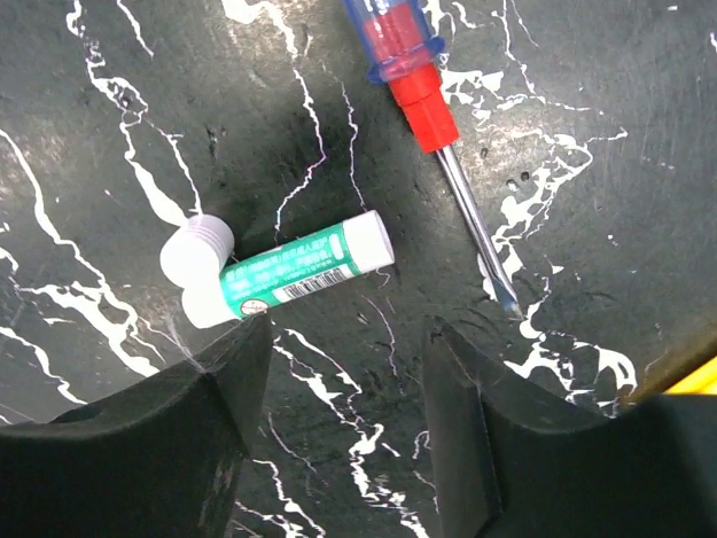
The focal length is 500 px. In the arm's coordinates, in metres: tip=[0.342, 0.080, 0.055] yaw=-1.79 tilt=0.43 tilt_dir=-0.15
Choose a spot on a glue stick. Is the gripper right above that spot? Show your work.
Glue stick: pixel (342, 251)
Spot straight below the gripper: (347, 286)
Gap right in the picture ≈ -0.001 m
Gap up in the picture ≈ 0.014 m
Picture right, in the arm's axes = (cos(yaw), sin(yaw)) = (cos(-1.79), sin(-1.79)) = (-0.217, -0.976)
Picture up, in the arm's axes = (-sin(yaw), cos(yaw)) = (0.976, -0.217)
Move = gap right * picture right + gap up * picture up = -0.001 * (-0.217, -0.976) + 0.014 * (0.976, -0.217) = (0.014, -0.002) m
New position = tip + move = (0.342, 0.080) + (0.014, -0.002) = (0.356, 0.078) m
Length of the move = sqrt(0.014^2 + (-0.002)^2) = 0.014 m
Lined up (within 0.02 m)? 0.014 < 0.02, so yes
